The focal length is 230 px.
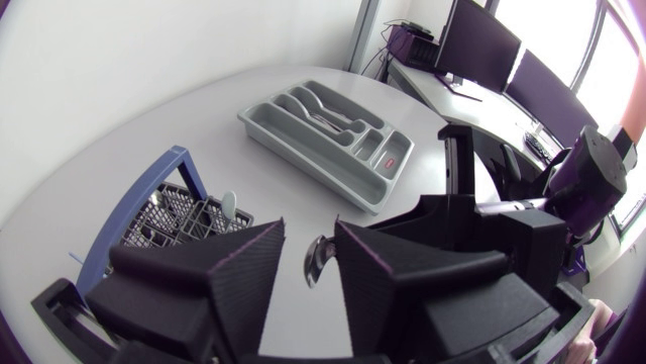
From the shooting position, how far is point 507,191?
782mm

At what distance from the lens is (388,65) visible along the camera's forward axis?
50.03 inches

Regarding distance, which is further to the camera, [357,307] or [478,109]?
[478,109]

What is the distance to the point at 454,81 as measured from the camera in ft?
3.819

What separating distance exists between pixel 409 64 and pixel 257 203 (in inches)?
46.65

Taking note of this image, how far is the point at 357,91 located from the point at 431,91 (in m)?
0.481

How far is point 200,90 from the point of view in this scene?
24.34 inches

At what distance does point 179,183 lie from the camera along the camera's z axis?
1.279 feet

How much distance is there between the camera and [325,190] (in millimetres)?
448

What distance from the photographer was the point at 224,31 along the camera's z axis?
58.8cm

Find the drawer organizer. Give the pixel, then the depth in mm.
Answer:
(304, 163), 428 mm

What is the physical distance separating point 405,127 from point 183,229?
0.657 m

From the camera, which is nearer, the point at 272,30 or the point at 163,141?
the point at 163,141

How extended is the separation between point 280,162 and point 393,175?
24.4 centimetres

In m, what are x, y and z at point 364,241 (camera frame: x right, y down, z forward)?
(0.016, 0.024, 0.069)

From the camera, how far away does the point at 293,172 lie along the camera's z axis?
465 millimetres

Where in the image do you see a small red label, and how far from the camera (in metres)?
[389, 163], 0.531 metres

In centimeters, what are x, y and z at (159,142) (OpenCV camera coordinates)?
(-36.0, -5.3, 44.9)

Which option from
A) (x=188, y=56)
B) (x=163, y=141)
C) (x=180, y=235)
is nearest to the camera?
(x=180, y=235)
